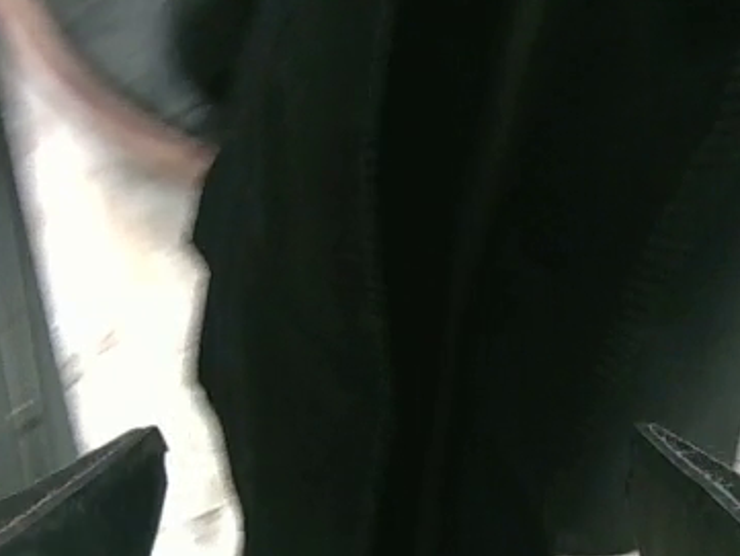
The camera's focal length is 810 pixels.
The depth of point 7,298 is 461 mm.
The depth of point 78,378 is 447 mm.
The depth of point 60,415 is 437 mm.
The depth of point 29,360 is 448 mm.
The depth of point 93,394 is 443 mm.
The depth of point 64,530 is 106 mm.
